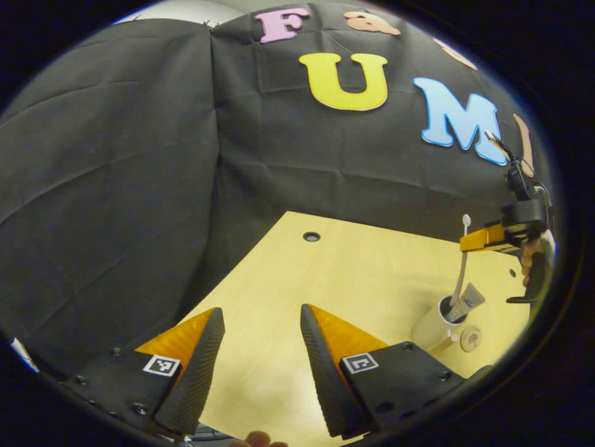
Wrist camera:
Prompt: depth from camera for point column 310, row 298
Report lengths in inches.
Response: 17.0 inches

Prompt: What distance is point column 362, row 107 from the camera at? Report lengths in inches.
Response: 24.5 inches

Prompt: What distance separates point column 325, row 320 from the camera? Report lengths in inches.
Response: 4.8 inches

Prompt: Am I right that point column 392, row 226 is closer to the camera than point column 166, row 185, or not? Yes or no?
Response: No

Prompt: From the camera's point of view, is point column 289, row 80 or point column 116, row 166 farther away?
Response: Point column 289, row 80

